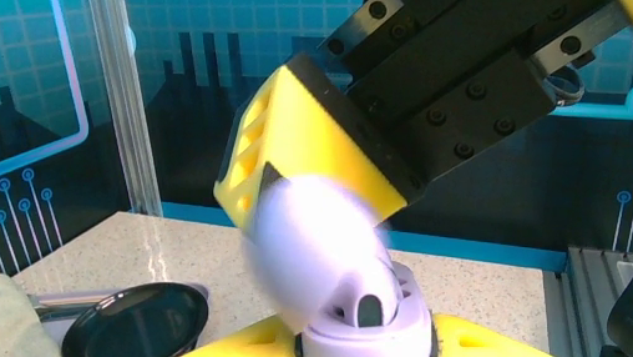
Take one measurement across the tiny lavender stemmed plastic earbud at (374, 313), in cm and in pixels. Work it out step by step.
True size: about 1.9 cm
Opposite edges: (299, 338), (421, 299)
Size in the image = sqrt((421 - 299)^2 + (338 - 299)^2) = 128 px
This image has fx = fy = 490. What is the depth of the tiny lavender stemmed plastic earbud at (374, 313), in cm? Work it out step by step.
Distance = focal length * true size / size in the image = 490 * 1.9 / 128 = 7.3 cm
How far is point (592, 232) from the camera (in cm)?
69.3
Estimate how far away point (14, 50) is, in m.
0.647
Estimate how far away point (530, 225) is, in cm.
71.5
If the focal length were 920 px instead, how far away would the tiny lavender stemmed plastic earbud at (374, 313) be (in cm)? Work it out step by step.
Distance = focal length * true size / size in the image = 920 * 1.9 / 128 = 13.7 cm
